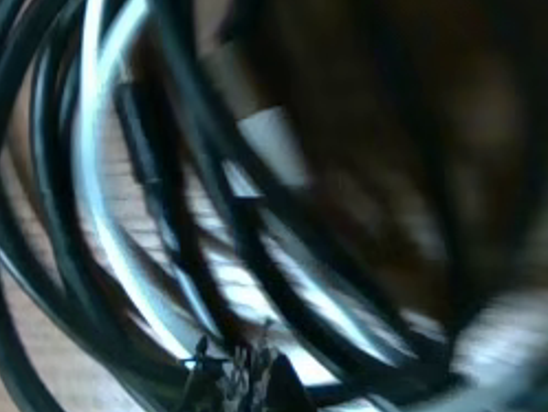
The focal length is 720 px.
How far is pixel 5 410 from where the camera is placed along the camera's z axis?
0.162 m

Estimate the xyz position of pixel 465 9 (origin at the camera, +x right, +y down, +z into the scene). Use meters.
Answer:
(0.032, -0.033, 0.122)

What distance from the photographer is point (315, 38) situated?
0.128 metres

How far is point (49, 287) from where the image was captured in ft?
0.486

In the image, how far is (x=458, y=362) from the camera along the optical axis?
134 millimetres

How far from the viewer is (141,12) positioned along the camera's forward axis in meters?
0.129

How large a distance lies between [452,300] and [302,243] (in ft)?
0.095

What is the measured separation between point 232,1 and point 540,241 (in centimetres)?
6.9

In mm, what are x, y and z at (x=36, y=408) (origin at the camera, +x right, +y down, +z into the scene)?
(-53, 45, 159)

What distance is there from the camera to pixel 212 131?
0.127m

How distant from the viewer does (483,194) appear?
0.128 meters

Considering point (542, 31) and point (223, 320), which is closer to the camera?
point (542, 31)

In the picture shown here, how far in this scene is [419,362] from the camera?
0.441ft

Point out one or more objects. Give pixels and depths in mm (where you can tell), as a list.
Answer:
- white cord (91, 137)
- coil (5, 208): 145 mm

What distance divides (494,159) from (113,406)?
94 millimetres

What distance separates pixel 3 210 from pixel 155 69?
46mm
